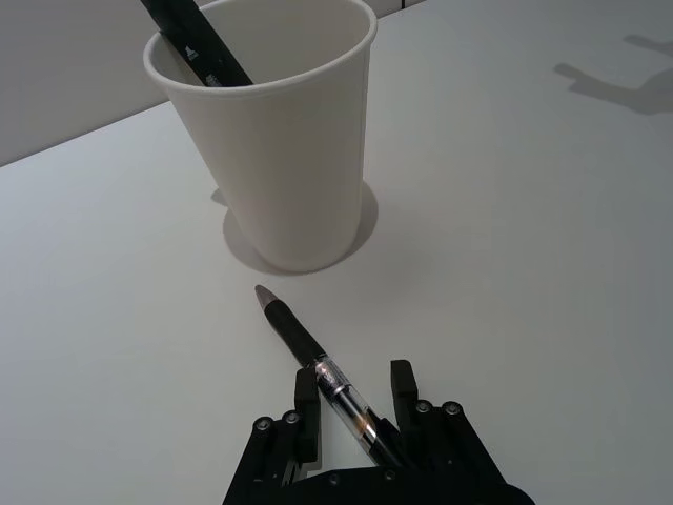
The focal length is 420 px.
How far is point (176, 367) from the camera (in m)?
0.182
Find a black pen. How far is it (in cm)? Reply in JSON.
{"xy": [181, 21], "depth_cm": 15.9}
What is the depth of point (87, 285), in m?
0.222
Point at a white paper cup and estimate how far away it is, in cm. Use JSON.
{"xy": [279, 141], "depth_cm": 14.8}
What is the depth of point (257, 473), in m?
0.116
